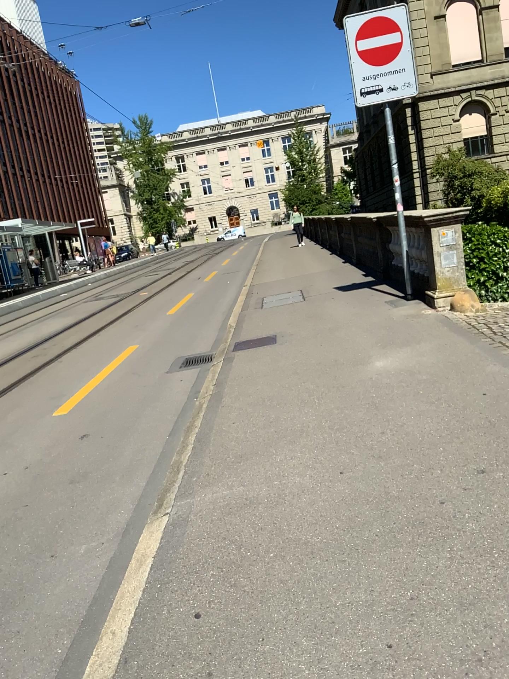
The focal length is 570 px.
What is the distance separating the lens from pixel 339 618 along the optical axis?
1975 mm

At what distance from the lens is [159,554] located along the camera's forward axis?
103 inches

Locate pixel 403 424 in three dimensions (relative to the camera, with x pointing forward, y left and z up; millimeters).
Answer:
(3438, -892, -525)

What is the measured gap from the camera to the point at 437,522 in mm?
2402

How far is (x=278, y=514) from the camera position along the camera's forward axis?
2738 millimetres

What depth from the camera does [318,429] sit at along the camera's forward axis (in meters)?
3.60

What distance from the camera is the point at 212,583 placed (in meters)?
2.31

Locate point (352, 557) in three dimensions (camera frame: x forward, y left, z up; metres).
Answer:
(2.30, -0.39, -0.89)

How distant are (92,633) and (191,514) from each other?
0.77 m

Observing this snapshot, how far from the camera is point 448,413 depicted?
3.48 m

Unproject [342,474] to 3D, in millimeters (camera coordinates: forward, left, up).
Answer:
(2990, -455, -722)

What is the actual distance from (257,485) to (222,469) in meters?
0.33

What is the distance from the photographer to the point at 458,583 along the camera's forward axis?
2023 millimetres

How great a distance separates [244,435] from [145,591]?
4.87ft

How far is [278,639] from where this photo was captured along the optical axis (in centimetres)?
194
